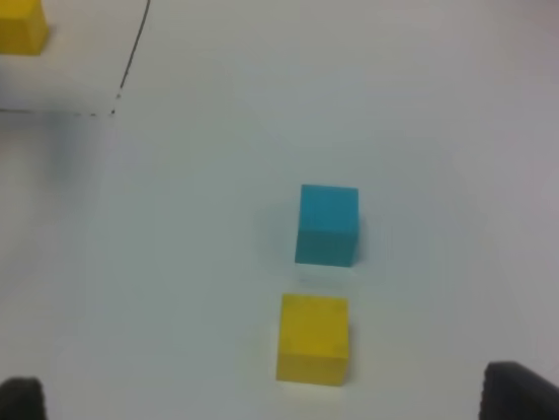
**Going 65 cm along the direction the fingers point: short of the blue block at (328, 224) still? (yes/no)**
No.

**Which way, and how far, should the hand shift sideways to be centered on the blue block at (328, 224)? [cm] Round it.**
Maybe 7 cm right.

